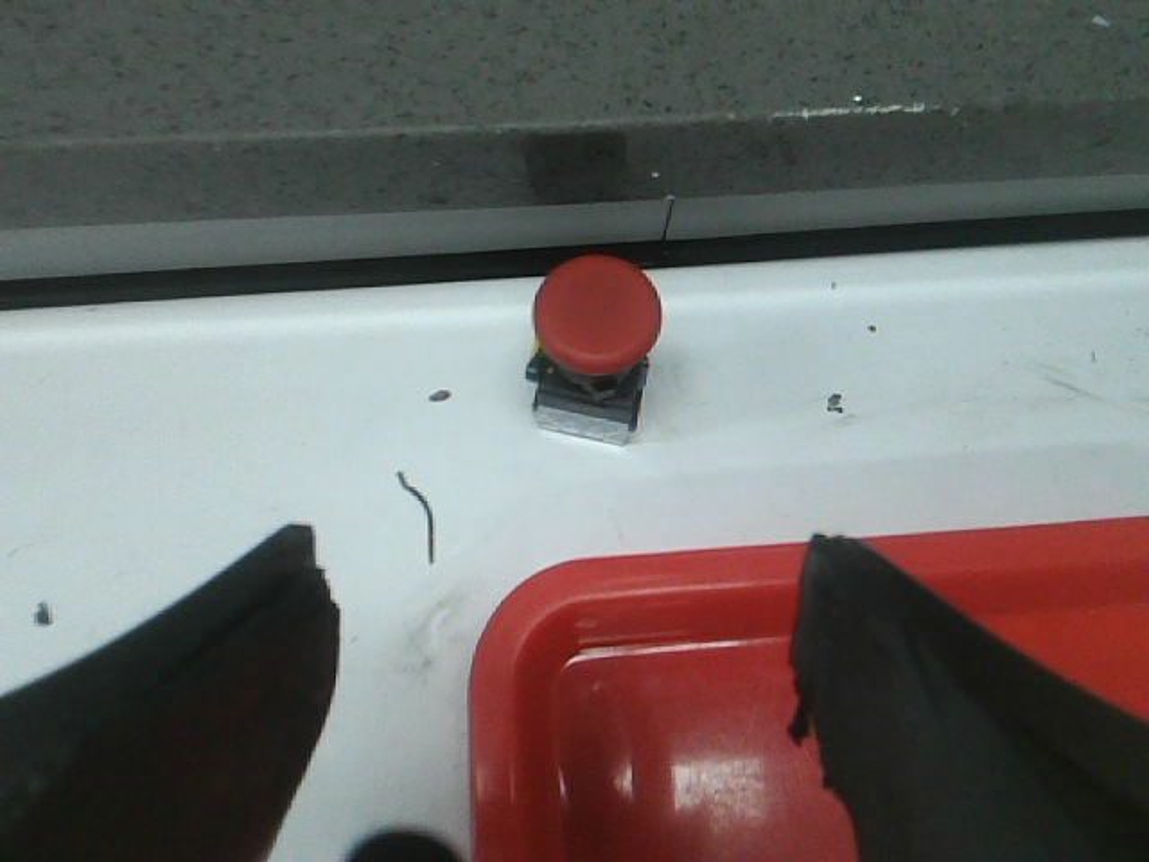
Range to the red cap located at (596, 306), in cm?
The camera is 26.0 cm from the red cap located at (596, 306).
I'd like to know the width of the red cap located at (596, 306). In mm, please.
That'd be about 38 mm.
